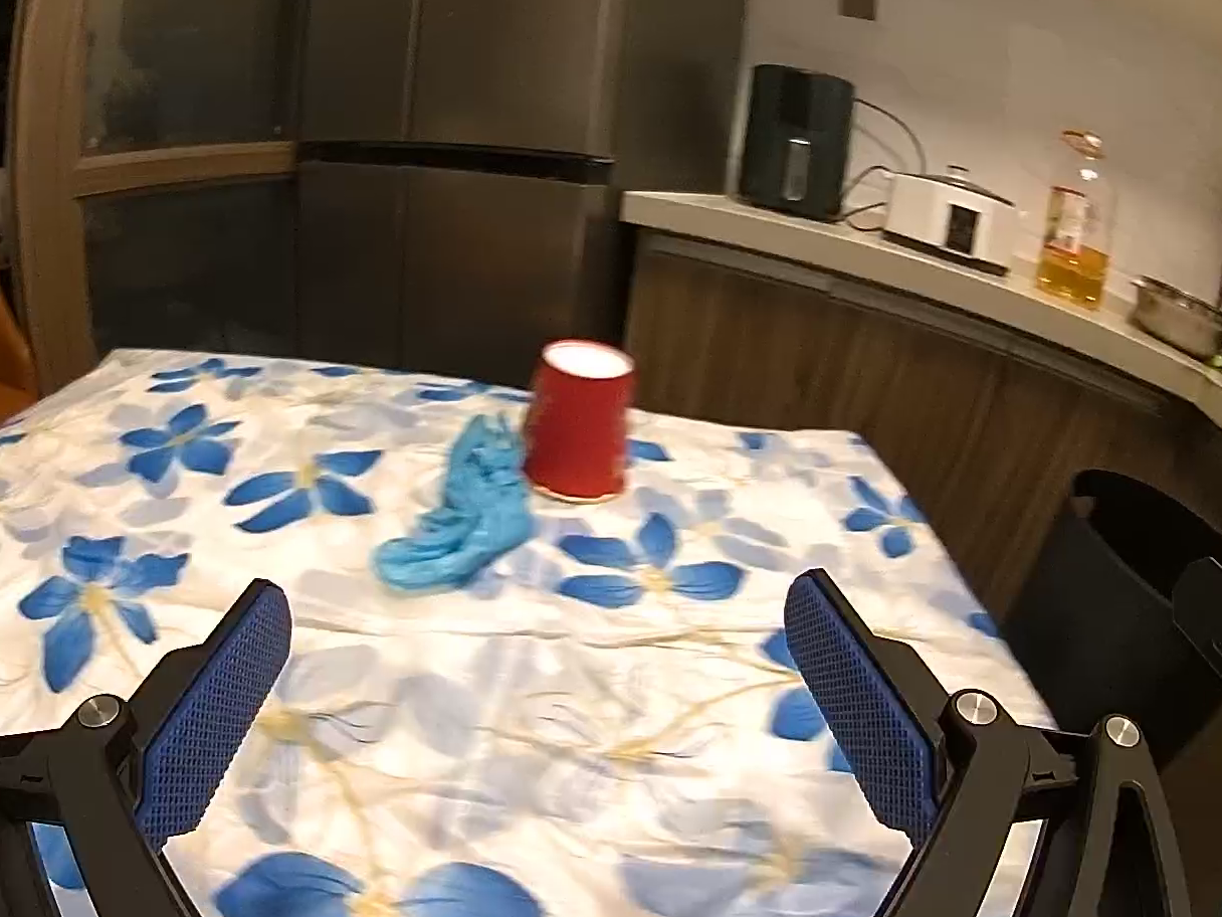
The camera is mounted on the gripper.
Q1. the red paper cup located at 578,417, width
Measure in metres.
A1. 0.061 metres

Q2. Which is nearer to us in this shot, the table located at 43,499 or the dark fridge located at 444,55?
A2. The table

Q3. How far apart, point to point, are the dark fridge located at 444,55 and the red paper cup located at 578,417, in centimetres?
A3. 81.1 centimetres

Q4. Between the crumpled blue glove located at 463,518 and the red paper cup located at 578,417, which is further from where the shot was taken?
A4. The red paper cup

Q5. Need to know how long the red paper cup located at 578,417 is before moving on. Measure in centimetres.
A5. 10.0 centimetres

